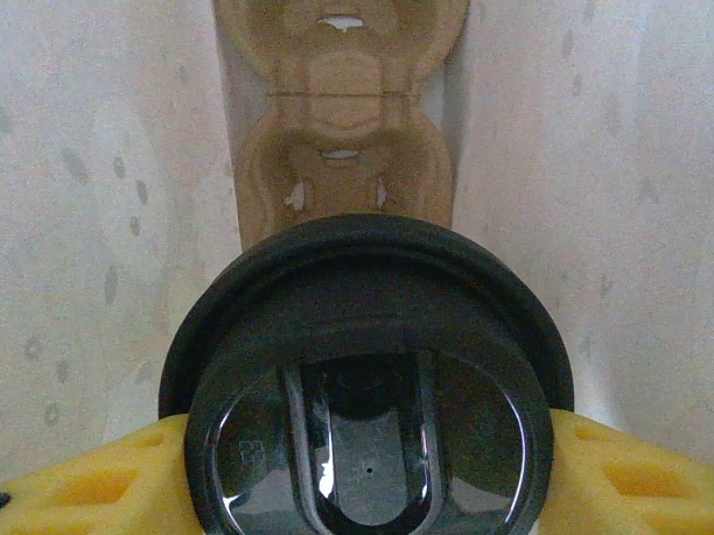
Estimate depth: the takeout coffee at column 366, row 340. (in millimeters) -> 72 millimeters
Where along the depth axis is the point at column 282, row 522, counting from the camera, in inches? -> 3.2 inches
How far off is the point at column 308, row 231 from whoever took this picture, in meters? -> 0.085 meters
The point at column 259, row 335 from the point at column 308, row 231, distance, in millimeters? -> 22 millimeters
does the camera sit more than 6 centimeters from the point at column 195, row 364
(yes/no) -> yes
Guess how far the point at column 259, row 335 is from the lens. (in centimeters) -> 7.5 centimeters
